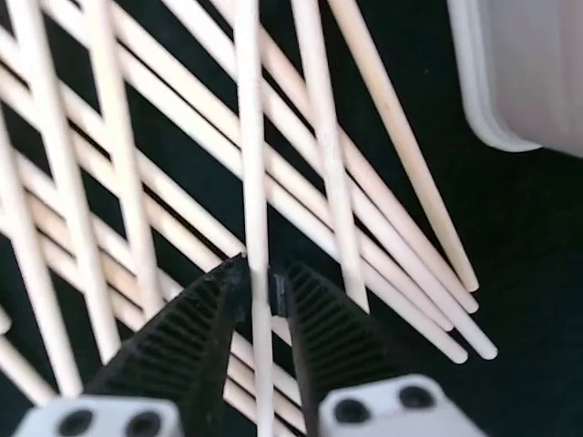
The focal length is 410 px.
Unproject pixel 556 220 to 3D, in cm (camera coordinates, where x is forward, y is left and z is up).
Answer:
(12.9, -8.4, -0.2)

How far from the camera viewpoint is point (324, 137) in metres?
0.108

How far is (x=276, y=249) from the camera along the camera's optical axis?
124 millimetres

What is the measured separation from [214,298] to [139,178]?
0.123 ft

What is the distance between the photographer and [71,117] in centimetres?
10.5

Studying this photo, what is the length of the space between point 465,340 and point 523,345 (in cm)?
2.2

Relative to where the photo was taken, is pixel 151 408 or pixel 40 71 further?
pixel 40 71

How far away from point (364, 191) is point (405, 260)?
0.027 m

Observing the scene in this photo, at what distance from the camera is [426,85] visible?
0.111m

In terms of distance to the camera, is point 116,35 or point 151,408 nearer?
point 151,408

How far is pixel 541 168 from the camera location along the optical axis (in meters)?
0.123

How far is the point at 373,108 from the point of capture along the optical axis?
0.366 ft

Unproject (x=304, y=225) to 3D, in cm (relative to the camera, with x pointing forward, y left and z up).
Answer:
(11.9, -0.5, -0.4)

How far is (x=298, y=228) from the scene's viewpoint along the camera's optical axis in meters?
0.123

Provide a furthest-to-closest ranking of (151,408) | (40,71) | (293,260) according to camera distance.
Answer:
(293,260) → (40,71) → (151,408)

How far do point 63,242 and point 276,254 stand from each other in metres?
0.060

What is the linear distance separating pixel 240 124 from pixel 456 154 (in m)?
0.062

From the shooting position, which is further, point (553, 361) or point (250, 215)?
point (553, 361)

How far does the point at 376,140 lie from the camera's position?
0.115 meters

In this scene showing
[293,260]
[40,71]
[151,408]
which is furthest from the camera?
[293,260]

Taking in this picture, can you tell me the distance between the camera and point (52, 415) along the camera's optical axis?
0.235ft

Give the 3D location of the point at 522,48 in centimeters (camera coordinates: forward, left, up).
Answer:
(9.0, -5.1, 3.6)

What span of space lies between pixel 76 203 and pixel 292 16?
0.241ft
